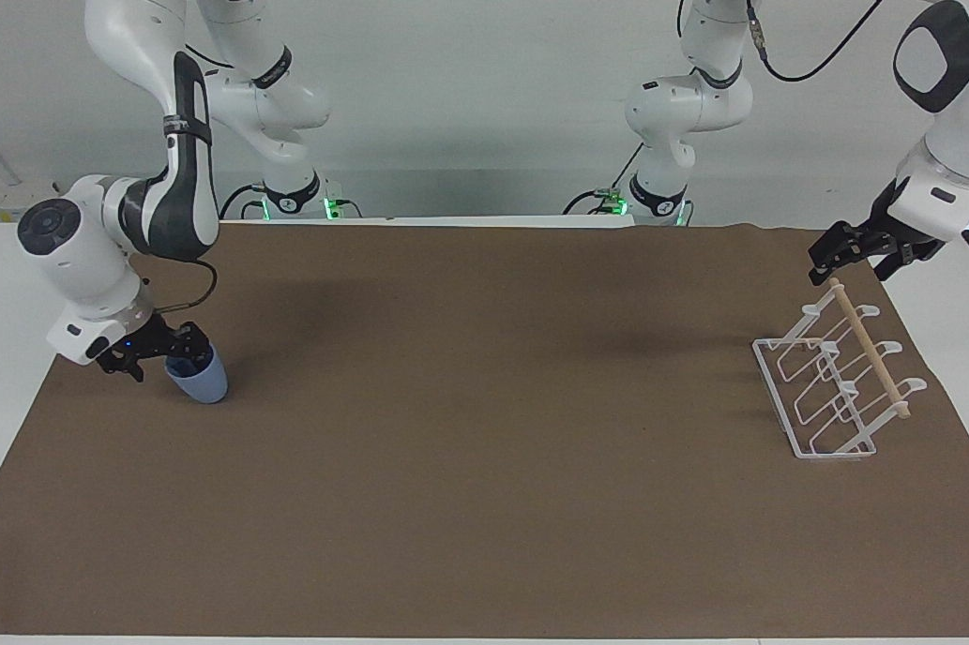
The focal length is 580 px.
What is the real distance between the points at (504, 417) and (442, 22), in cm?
109.7
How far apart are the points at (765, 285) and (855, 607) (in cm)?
59.8
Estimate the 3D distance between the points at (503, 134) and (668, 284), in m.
0.871
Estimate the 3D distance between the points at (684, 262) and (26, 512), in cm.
122.3
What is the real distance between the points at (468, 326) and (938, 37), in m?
0.749
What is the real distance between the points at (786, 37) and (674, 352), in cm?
110.4
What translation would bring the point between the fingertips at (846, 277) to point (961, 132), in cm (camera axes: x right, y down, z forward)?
-3.3, -11.3, -21.6
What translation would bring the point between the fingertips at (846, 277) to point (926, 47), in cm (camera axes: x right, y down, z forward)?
-5.5, -20.1, -20.1
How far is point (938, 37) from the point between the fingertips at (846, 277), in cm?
30.1
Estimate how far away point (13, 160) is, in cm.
178.0
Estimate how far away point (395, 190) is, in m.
1.949
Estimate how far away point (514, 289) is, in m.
1.141
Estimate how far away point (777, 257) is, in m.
1.188
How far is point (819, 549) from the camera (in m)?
0.858
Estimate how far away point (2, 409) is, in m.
0.968
